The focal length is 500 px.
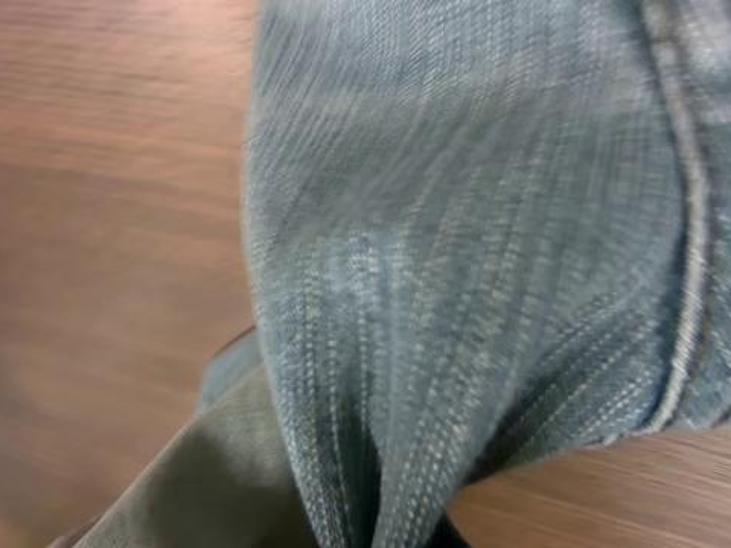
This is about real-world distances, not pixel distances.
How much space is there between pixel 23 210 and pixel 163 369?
2.90 inches

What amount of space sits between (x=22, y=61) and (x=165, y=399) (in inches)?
4.84

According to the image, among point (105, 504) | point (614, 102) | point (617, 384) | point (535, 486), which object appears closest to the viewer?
point (614, 102)

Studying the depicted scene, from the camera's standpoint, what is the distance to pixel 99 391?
0.200m

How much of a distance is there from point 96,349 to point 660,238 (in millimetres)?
193

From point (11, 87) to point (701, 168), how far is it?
0.195 meters

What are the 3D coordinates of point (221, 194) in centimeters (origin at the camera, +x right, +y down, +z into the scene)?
(-4.2, -2.4, 14.5)

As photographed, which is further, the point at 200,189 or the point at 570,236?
the point at 200,189

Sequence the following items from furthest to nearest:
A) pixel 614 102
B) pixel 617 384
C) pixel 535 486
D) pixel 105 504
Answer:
pixel 105 504, pixel 535 486, pixel 617 384, pixel 614 102

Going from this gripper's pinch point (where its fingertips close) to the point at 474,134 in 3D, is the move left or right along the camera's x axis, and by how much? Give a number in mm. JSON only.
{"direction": "right", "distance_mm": 26}

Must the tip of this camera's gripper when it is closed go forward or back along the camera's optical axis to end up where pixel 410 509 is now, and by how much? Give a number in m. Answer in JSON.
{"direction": "back", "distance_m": 0.032}

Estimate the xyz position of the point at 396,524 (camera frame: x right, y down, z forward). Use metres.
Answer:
(0.004, 0.030, 0.059)

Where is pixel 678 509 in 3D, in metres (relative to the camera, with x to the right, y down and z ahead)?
(0.094, 0.071, 0.147)

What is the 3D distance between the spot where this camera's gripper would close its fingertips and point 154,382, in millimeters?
123

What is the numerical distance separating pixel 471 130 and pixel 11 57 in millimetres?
139

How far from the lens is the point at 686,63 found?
104 mm

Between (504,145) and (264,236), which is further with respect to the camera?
(264,236)

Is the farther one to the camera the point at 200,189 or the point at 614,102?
the point at 200,189

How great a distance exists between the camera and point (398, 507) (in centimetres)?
6.3

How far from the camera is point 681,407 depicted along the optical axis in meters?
0.132

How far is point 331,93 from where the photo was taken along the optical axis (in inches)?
4.94

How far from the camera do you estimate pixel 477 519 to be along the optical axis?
0.564 feet

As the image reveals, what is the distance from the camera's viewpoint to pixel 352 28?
0.386 feet

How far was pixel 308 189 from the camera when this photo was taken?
0.444 feet

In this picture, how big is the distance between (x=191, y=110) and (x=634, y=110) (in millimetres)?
113

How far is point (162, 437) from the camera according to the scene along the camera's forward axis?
0.199m

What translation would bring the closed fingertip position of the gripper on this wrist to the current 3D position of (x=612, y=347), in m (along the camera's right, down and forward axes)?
(0.066, -0.015, 0.036)
